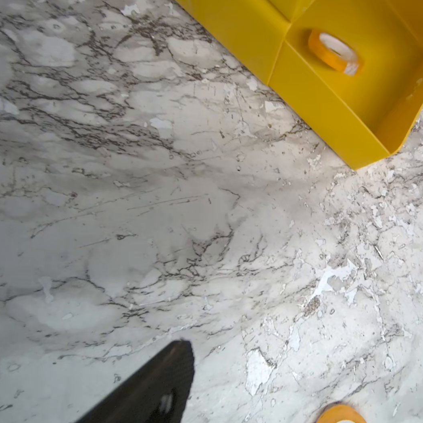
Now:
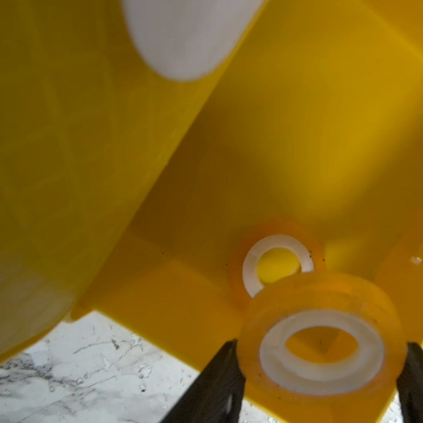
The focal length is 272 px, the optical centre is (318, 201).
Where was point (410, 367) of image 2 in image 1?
on the gripper
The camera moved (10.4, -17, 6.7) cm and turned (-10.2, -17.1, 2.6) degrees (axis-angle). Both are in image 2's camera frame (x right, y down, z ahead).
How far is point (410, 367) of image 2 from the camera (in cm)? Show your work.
In image 1: it moves with the camera, so can't triangulate
Estimated depth: about 8.2 cm
